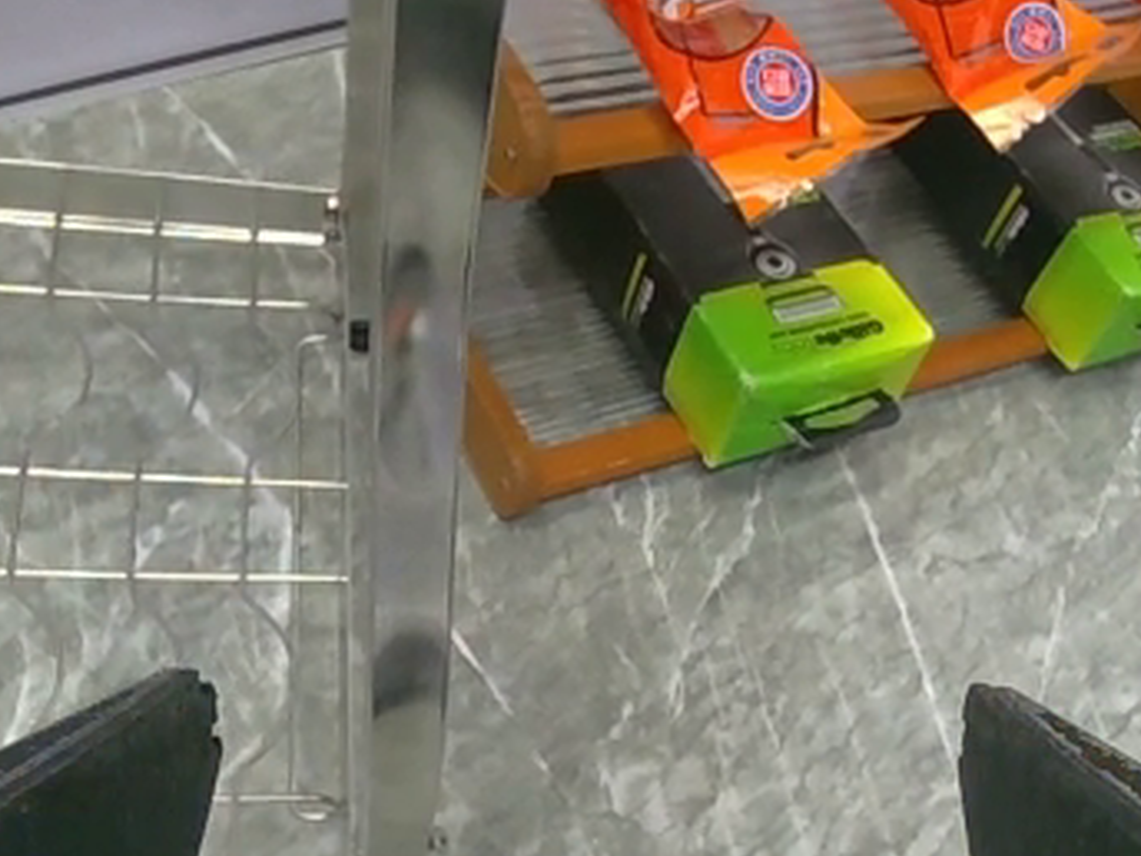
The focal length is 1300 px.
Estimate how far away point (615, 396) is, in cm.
58.3
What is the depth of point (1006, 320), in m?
0.672
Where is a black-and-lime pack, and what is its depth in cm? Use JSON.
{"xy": [784, 340], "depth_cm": 52.3}
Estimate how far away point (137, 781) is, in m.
0.127
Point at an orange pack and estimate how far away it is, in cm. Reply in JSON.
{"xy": [741, 84], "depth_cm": 43.4}
